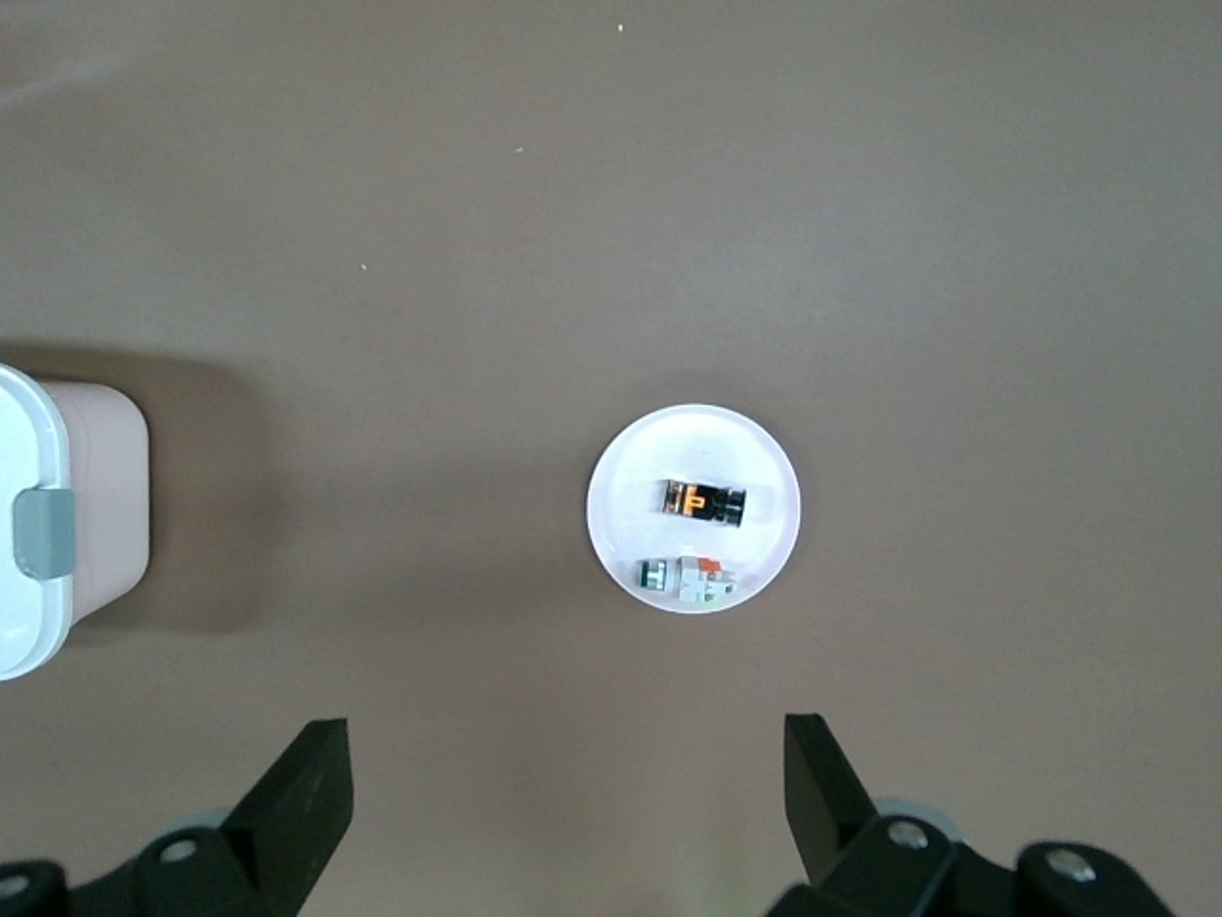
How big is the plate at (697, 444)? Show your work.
Real size: about 18.5 cm
Opposite edges: (587, 510), (799, 510)
Size in the image = 799 - 587 = 212 px
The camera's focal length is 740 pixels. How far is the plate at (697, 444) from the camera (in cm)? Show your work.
Distance from the camera = focal length * real size / size in the image = 740 * 18.5 / 212 = 64.6 cm
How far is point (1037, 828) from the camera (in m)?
0.686
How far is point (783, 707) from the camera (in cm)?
68.0
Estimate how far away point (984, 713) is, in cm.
67.3
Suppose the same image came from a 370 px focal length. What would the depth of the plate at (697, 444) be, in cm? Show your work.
Distance from the camera = focal length * real size / size in the image = 370 * 18.5 / 212 = 32.3 cm
